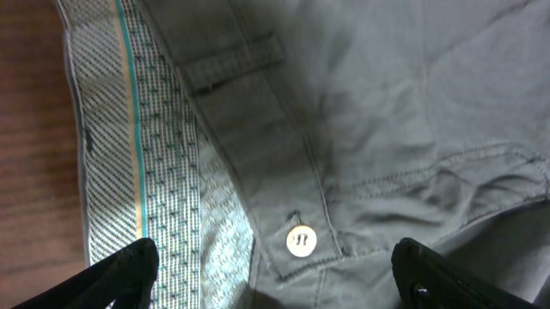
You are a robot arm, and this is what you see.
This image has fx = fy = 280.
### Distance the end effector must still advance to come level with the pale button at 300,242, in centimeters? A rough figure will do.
The pale button at 300,242 is 4 cm ahead.

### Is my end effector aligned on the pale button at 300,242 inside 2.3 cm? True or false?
false

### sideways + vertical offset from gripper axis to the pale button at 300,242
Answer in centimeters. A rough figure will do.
Go 1 cm right and 4 cm down.

